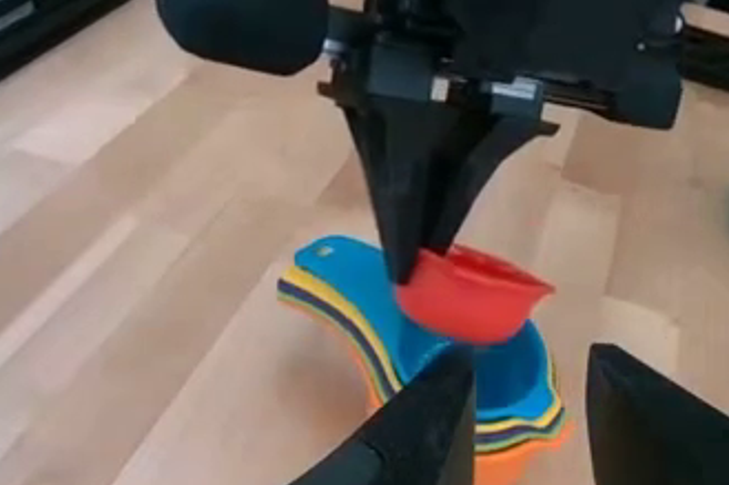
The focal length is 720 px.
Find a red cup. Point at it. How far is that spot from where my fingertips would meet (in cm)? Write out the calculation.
Where the fingertips would meet: at (527, 372), depth ~ 11.0 cm
Red cup: at (466, 295), depth ~ 26.8 cm
Forward = object depth - fingertip depth = 26.8 - 11.0 = 15.8 cm
Right of the fingertips ~ -0.8 cm
Down from the fingertips ~ -0.1 cm
Total distance = sqrt(forward**2 + right**2 + down**2) = sqrt(15.8**2 + (-0.8)**2 + (-0.1)**2) = 15.8 cm
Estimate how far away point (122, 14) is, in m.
0.57
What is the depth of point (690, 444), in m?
0.07
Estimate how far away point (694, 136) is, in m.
0.59
